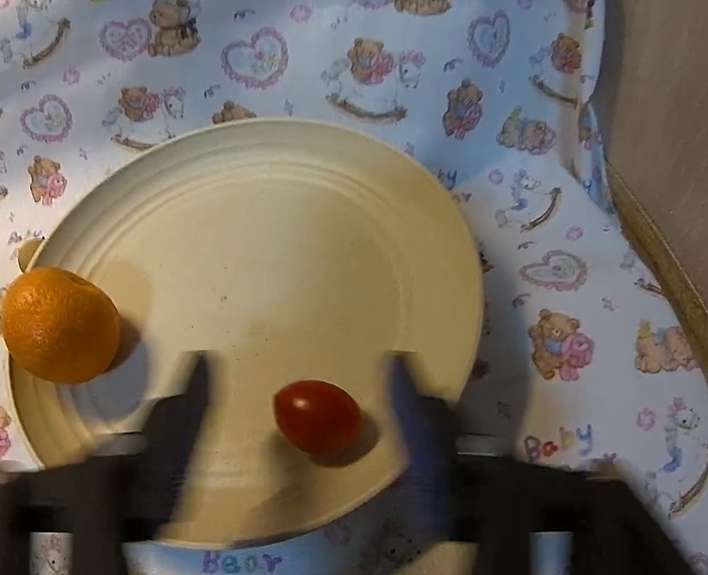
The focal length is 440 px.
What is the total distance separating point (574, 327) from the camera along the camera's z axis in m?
0.176

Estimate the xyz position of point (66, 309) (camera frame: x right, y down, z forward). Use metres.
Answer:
(-0.099, 0.010, 0.129)

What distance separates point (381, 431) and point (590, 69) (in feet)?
0.680

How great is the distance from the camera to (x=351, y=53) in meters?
0.201

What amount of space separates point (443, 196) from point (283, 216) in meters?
0.073

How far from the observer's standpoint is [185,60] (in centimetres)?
19.7

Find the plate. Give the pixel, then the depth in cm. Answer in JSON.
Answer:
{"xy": [301, 168], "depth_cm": 20.5}

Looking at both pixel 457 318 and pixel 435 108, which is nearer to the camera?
pixel 457 318

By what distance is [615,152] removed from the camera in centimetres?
21.9

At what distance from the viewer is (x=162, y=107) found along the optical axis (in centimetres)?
21.5

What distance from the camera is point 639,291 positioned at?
0.182 metres

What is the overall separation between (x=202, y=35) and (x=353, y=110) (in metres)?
0.090

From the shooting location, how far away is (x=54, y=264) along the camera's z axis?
0.174m

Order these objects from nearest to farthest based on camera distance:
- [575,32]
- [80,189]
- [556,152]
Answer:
[575,32] < [80,189] < [556,152]

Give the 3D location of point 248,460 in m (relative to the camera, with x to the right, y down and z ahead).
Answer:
(-0.035, 0.060, 0.140)

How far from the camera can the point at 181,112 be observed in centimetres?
22.0

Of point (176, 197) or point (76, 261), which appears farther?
point (176, 197)

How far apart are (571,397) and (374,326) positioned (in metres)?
0.087
